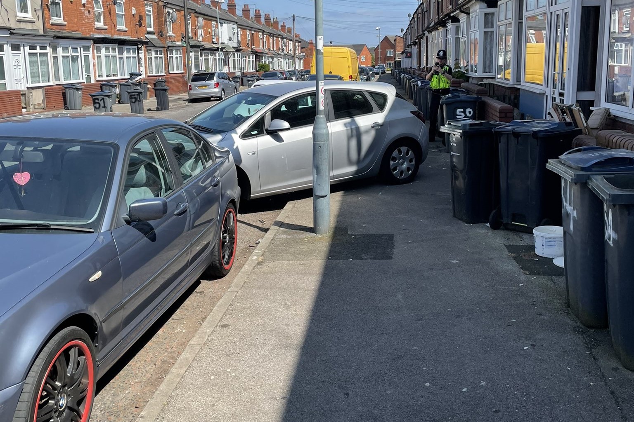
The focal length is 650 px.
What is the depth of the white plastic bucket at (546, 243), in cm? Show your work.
Opposite edges: (548, 225), (548, 258)
True size ≈ 30.0 cm
Apparent size = 258 − 225 = 33 px
Depth = focal length × true size ÷ apparent size = 650 × 30.0 ÷ 33 = 590.9 cm
